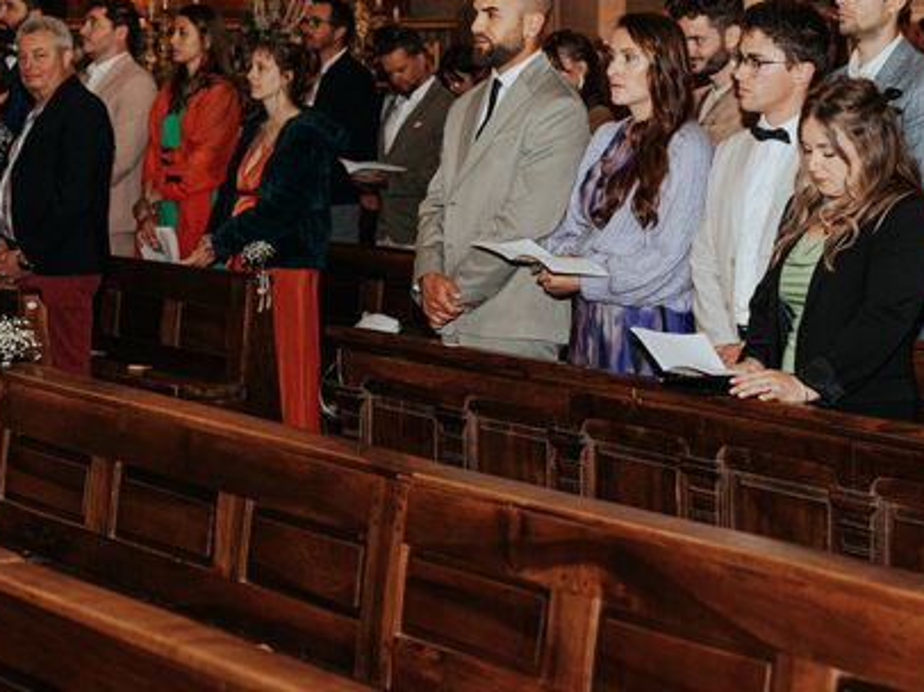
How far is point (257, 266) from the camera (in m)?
7.62
